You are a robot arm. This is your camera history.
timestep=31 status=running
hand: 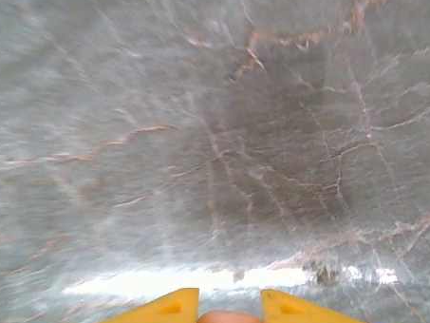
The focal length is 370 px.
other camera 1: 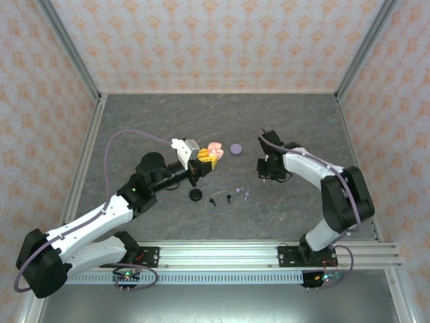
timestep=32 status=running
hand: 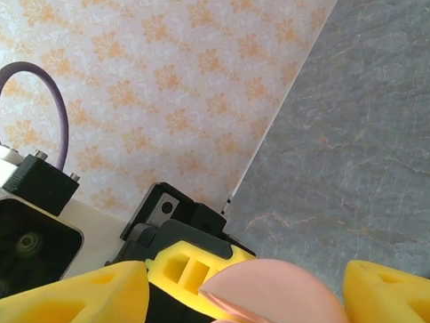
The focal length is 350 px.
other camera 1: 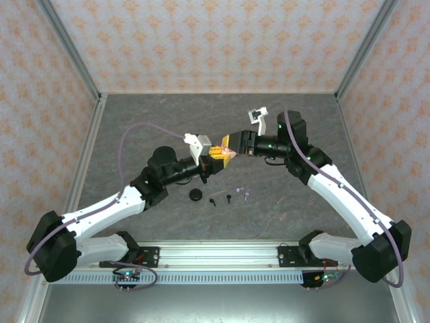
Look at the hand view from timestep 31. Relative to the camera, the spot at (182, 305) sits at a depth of eight centimetres.
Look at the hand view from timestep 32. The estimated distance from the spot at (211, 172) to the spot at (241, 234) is nineteen centimetres.
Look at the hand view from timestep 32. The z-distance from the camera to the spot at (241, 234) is sixty-seven centimetres.
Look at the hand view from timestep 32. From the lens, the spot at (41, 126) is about sixty-seven centimetres away.
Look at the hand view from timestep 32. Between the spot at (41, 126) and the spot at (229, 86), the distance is thirty-eight centimetres.
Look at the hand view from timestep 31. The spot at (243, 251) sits twelve centimetres from the camera.
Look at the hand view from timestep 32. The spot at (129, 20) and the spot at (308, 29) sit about thirty-nine centimetres from each other.
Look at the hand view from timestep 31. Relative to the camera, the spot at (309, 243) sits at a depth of twelve centimetres.
